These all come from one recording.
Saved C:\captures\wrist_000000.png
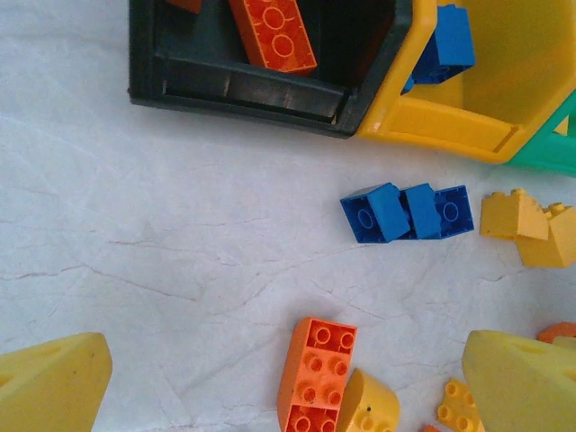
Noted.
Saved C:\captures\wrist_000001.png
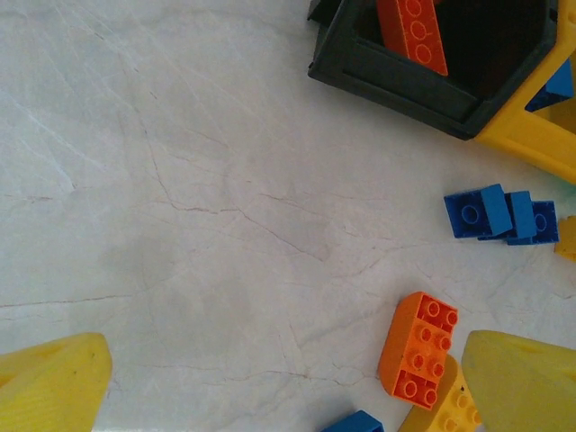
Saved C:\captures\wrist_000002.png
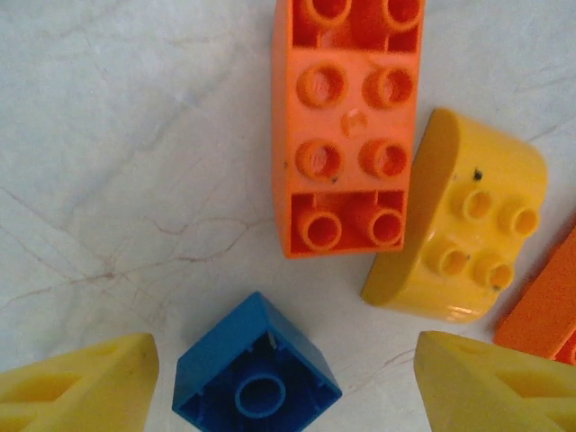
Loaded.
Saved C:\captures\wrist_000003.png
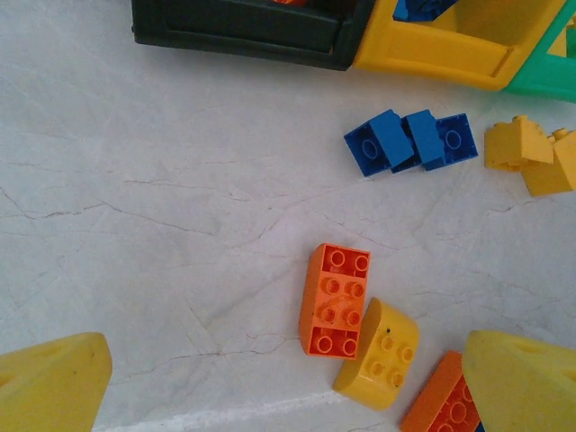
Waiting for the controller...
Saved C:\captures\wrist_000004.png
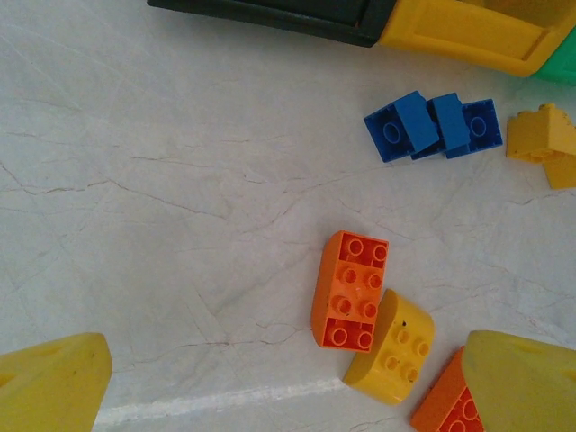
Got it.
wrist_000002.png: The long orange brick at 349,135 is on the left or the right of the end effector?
Right.

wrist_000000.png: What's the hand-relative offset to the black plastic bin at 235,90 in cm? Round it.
2 centimetres to the left, 5 centimetres up, 11 centimetres forward.

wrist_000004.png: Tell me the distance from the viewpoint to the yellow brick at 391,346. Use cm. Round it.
About 20 centimetres.

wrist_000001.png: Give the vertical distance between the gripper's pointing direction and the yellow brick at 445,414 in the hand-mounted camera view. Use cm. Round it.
13 centimetres down.

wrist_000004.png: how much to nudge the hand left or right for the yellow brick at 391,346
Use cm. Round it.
6 centimetres to the right.

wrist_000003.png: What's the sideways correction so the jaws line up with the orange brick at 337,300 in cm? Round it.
3 centimetres to the right.

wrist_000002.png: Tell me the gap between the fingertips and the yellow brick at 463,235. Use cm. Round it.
About 6 centimetres.

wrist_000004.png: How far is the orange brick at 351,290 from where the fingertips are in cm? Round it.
About 11 centimetres.

